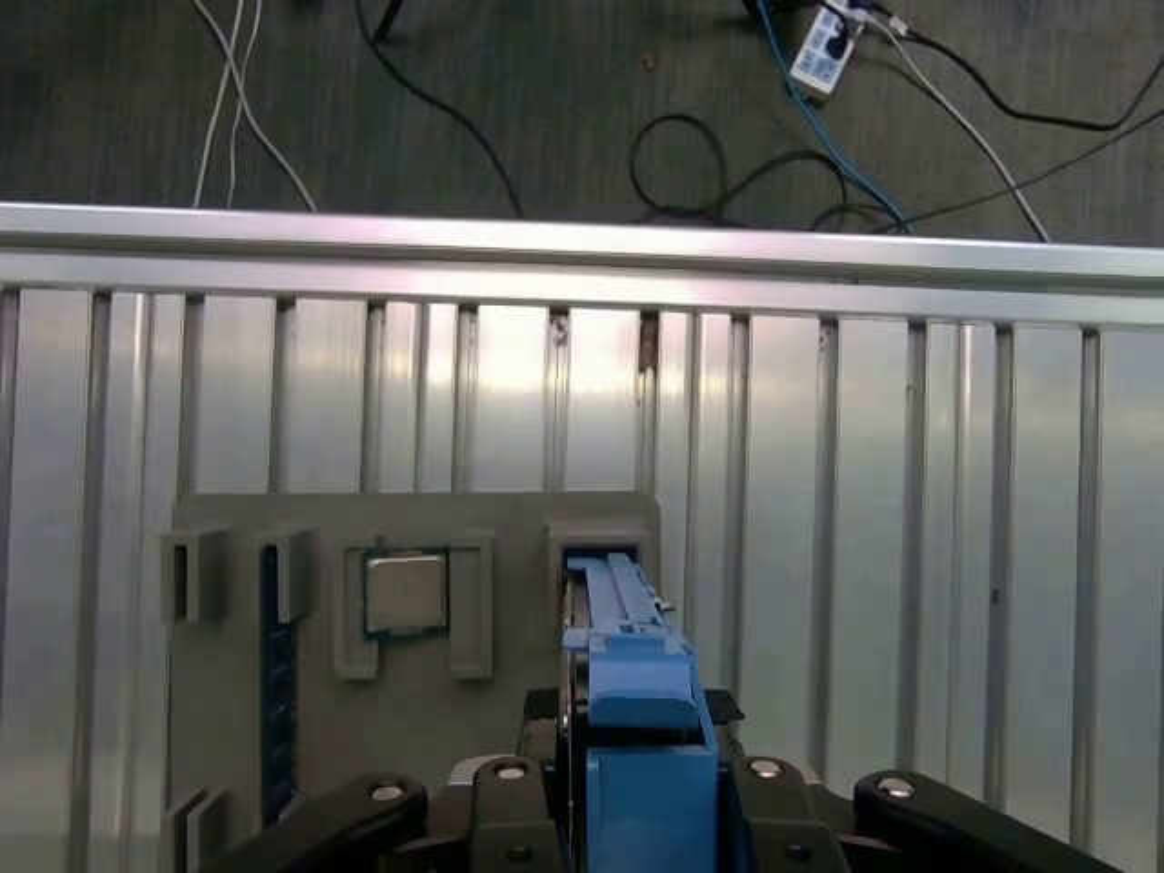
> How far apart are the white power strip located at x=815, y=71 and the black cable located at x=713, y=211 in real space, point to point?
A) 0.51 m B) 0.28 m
B
